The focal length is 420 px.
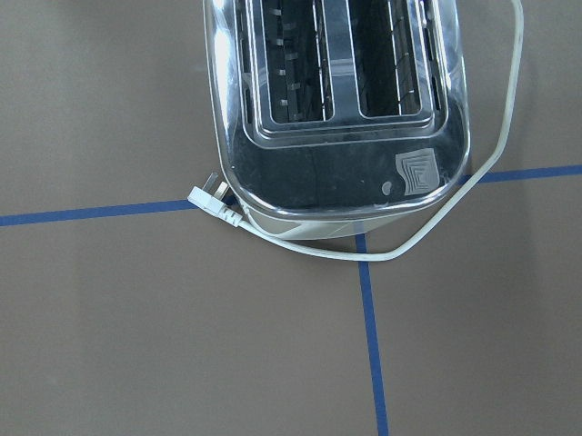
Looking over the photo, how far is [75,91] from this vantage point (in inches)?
17.30

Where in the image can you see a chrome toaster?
[336, 100]

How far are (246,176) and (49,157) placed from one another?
0.290m

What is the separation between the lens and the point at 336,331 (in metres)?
0.416

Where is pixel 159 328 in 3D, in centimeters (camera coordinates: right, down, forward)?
(-12.8, 10.6, 41.2)

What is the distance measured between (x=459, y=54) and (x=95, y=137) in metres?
0.352

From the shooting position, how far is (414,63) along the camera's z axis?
26.1 centimetres

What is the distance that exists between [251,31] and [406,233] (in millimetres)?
257

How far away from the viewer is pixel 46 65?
1.451 ft

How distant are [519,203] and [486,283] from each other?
0.299 feet

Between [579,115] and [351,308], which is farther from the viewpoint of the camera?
[579,115]

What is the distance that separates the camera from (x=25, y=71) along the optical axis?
441 mm

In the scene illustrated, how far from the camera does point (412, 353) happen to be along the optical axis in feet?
1.363

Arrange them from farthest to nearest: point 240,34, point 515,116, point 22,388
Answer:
point 515,116 > point 22,388 > point 240,34

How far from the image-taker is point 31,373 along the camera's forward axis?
1.325 feet

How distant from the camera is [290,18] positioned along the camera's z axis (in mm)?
352

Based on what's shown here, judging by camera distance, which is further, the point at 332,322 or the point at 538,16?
the point at 538,16

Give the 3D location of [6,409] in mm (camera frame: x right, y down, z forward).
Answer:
(-271, 181, 399)
